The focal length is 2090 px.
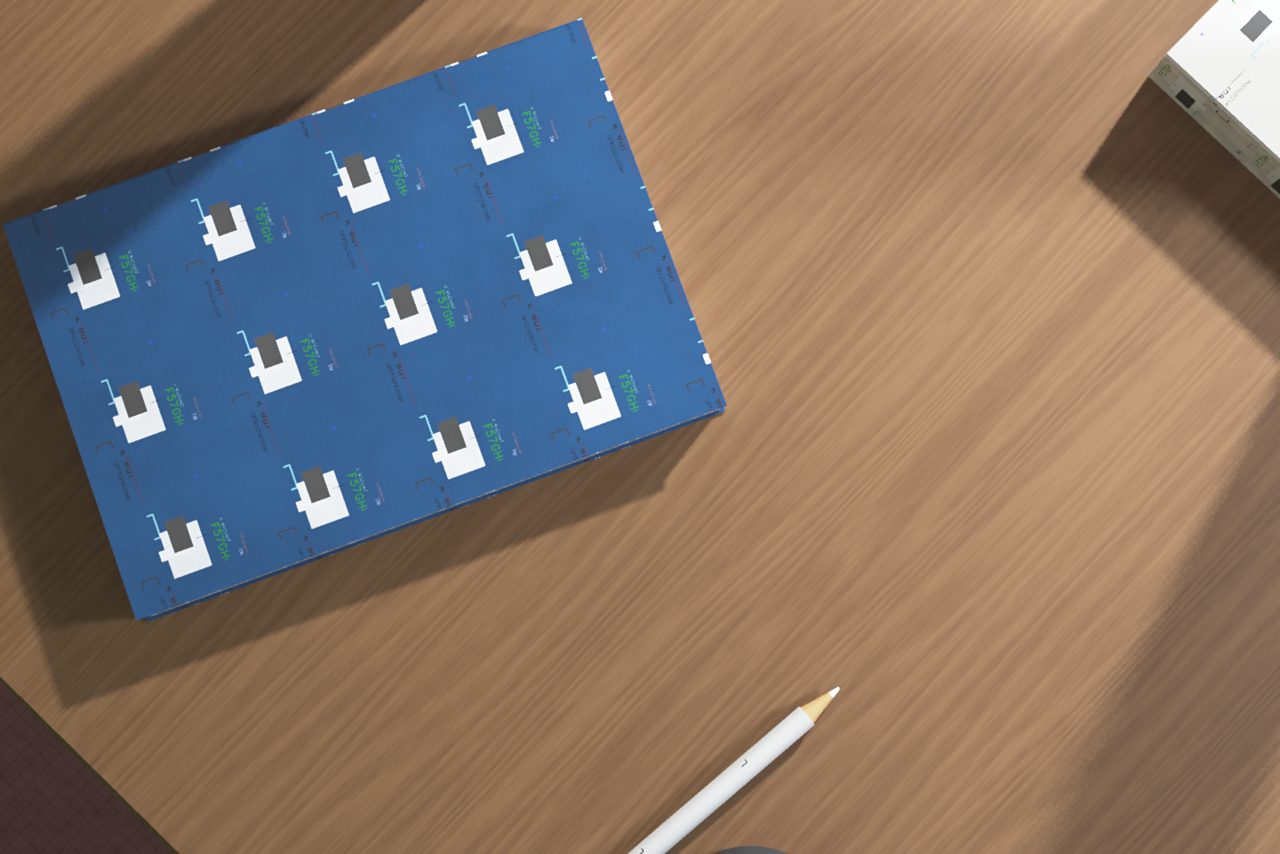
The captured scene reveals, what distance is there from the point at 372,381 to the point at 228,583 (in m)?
0.095

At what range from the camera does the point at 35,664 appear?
0.818m

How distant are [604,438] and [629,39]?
166 millimetres

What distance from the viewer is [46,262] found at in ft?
2.683

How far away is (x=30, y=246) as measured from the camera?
2.686 ft

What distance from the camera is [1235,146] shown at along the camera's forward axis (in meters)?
0.832

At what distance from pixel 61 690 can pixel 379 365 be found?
0.178m

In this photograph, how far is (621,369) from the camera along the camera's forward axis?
0.812m

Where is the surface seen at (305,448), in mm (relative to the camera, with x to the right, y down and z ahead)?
(-129, 8, 809)

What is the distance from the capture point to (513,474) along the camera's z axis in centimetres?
80.8

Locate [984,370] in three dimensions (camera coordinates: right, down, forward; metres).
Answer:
(0.137, -0.022, 0.831)

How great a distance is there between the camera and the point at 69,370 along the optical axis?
81.3 cm

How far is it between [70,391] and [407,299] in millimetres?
135

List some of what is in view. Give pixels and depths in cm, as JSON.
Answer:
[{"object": "book", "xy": [362, 320], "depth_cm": 81.5}]

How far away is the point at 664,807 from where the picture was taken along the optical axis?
0.811 m
